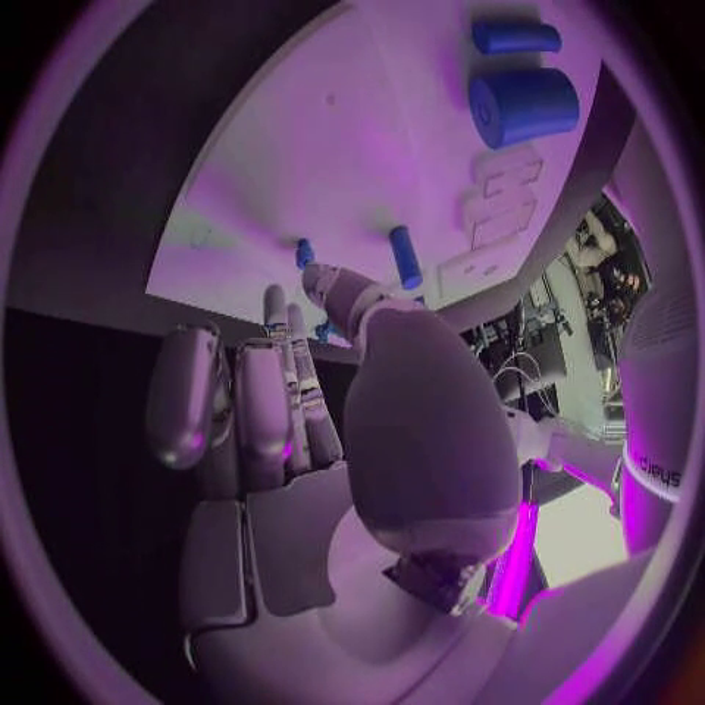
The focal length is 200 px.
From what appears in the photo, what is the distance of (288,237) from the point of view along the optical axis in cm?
14.2

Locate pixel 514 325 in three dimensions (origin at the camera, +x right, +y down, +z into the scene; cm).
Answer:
(68.4, -8.6, 63.3)

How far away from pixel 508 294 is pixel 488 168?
0.433 meters

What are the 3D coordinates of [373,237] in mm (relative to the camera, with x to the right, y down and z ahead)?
(23, -82, 163)

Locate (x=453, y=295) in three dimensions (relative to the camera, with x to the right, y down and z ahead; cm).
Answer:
(18.9, -8.0, 31.8)

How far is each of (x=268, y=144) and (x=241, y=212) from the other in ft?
0.146

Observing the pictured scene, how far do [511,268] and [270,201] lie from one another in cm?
36.8

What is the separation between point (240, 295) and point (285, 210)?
10.4 cm

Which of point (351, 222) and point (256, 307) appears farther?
point (256, 307)

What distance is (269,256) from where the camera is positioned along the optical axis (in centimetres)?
15.4

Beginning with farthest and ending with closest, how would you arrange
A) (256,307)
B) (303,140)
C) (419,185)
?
(256,307)
(419,185)
(303,140)

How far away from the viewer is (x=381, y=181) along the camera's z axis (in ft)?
0.376

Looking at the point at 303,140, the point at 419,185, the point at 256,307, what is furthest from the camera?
the point at 256,307

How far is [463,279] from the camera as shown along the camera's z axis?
25.6 centimetres

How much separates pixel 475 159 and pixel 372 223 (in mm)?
92

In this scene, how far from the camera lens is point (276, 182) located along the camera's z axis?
0.099 meters

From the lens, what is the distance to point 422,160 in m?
0.102

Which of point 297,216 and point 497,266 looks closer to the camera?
point 297,216

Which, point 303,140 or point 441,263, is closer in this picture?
point 303,140

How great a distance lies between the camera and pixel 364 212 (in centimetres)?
13.7

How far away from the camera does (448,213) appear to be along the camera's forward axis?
14.7cm

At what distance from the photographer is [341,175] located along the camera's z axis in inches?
4.18

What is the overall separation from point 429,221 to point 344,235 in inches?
3.09
